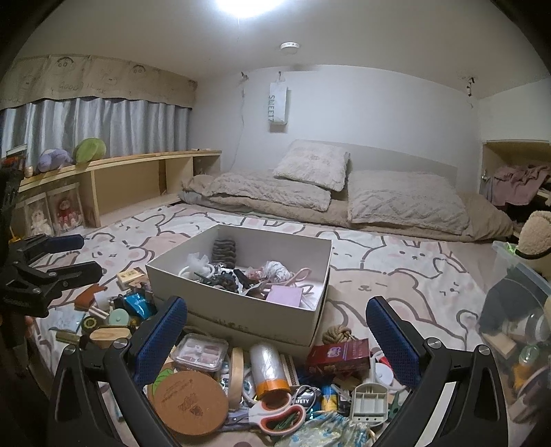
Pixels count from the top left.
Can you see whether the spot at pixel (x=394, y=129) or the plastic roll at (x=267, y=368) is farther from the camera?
Given the spot at pixel (x=394, y=129) and the plastic roll at (x=267, y=368), the farther one from the lens is the spot at pixel (x=394, y=129).
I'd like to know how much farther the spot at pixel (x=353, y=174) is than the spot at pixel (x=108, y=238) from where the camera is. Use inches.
The front-to-back separation from the spot at pixel (x=108, y=238) back to the spot at pixel (x=353, y=174) is 21.6 inches.
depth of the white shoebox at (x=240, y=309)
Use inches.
The estimated depth of the white shoebox at (x=240, y=309) from the camera is 11.2 inches.
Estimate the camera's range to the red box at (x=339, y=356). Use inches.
Looking through the camera, the red box at (x=339, y=356) is about 9.8 inches away.
